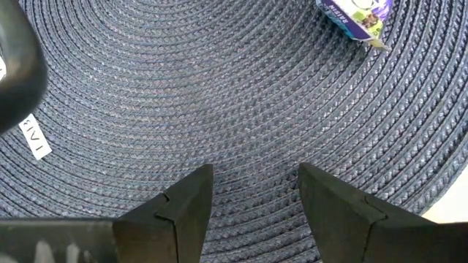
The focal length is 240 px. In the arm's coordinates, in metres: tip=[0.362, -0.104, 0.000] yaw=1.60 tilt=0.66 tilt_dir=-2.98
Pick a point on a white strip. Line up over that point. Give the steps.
White strip: pixel (33, 134)
Spot straight below the gripper: (257, 177)
Offset right in the image ≈ -0.127 m
Offset up in the image ≈ 0.026 m
Image right, in the arm's axes = (cos(yaw), sin(yaw)) = (cos(1.60), sin(1.60)) = (-0.029, 1.000)
Image up, in the arm's axes = (-sin(yaw), cos(yaw)) = (-1.000, -0.029)
Move = offset right * image right + offset up * image up = -0.127 * (-0.029, 1.000) + 0.026 * (-1.000, -0.029) = (-0.022, -0.128) m
New position = tip + move = (0.362, -0.104) + (-0.022, -0.128) = (0.340, -0.232) m
Length of the move = sqrt((-0.022)^2 + (-0.128)^2) = 0.130 m
Lined up already (within 0.02 m)? 0.130 >= 0.02, so no
